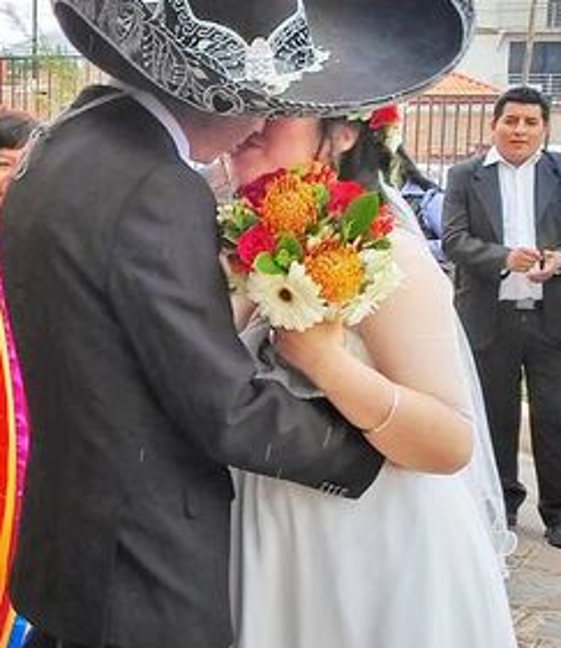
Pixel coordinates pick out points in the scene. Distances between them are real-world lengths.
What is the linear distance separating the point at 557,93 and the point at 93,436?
167ft

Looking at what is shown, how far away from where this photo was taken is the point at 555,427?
7495 millimetres

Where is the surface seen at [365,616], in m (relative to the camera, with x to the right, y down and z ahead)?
(0.13, 0.45, 2.49)

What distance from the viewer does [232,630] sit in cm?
237

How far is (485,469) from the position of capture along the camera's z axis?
10.7 feet

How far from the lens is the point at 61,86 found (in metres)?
11.5

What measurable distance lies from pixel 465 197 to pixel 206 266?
5.40 meters

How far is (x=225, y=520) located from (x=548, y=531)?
5543 millimetres

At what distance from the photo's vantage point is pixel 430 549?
2503 millimetres

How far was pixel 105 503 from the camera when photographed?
2.22m

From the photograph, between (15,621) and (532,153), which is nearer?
(15,621)

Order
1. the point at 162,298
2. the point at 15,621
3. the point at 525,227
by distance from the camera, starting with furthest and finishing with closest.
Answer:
1. the point at 525,227
2. the point at 15,621
3. the point at 162,298

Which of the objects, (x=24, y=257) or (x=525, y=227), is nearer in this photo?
(x=24, y=257)

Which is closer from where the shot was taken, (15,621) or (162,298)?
(162,298)

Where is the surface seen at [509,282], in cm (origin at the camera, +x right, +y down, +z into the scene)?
(103, -19, 745)

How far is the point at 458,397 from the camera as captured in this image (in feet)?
7.97

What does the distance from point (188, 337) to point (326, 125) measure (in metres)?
0.53

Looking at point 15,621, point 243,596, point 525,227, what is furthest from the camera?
point 525,227

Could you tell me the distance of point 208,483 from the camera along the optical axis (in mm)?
2297

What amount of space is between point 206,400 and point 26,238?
347 mm

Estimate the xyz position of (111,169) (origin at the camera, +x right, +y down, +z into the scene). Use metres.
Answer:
(-0.23, -0.21, 2.19)

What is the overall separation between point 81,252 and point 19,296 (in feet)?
0.56

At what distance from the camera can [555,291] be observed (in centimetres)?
742
